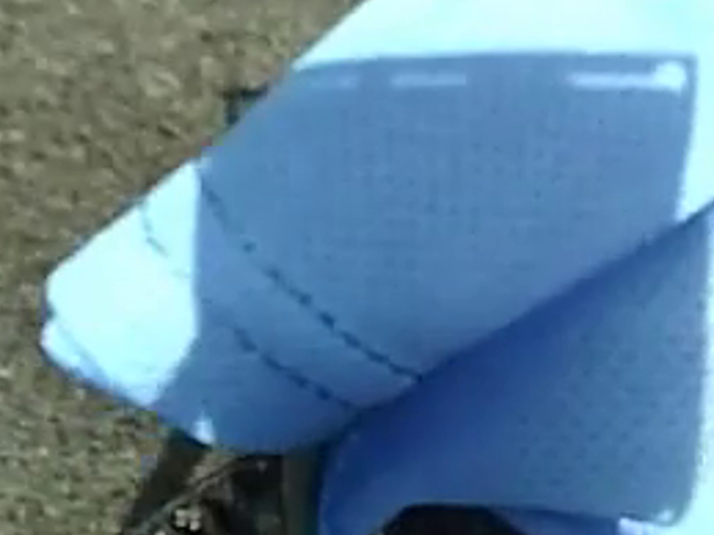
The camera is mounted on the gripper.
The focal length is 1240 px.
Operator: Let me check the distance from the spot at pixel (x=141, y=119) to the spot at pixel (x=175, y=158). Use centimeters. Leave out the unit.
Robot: 0.5
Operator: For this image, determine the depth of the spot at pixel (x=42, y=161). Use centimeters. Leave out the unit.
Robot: 13.7
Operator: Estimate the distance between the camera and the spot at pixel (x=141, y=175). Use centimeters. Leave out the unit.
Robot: 13.7
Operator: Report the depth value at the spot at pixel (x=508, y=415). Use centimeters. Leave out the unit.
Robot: 12.3
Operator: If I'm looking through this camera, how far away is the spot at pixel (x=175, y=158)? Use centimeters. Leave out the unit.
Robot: 13.6
